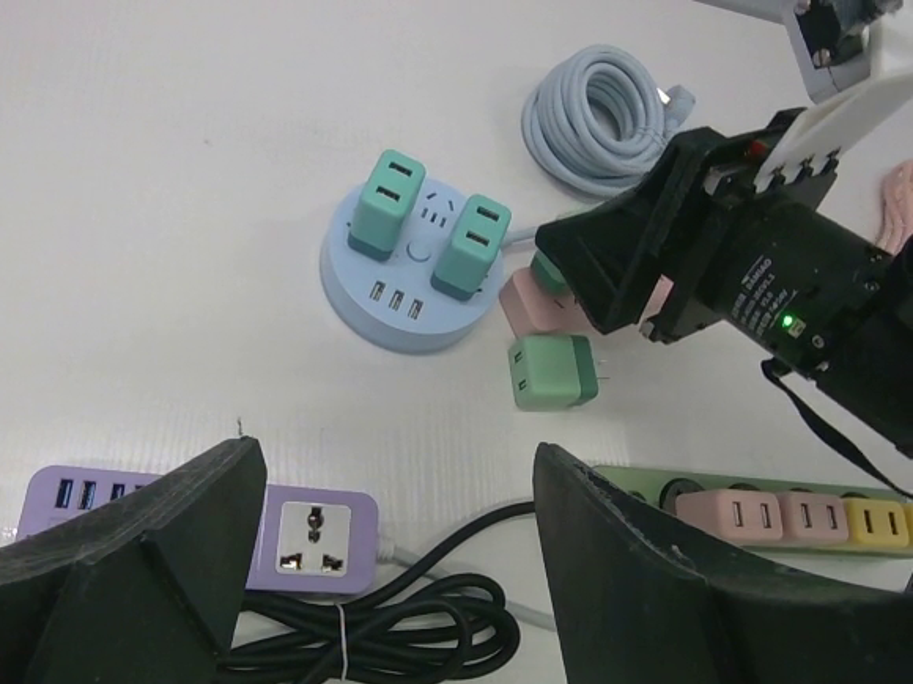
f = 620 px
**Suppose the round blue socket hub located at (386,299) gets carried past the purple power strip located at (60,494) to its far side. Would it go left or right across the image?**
left

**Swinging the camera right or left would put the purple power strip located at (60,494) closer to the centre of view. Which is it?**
left

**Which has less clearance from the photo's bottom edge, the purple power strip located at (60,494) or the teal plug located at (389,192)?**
the purple power strip

